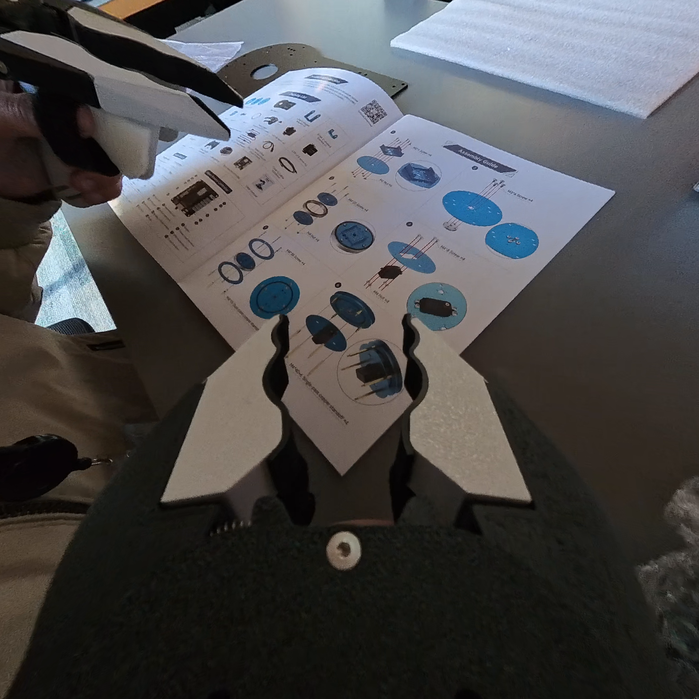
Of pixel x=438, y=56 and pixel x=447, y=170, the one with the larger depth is pixel x=438, y=56.
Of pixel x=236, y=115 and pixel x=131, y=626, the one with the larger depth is pixel x=236, y=115.
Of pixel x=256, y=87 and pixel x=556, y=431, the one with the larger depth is pixel x=256, y=87.
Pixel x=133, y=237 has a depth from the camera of twenty-nine centimetres.
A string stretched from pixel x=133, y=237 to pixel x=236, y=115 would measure nineteen centimetres.
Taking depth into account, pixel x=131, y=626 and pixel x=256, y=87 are fifty-two centimetres apart.
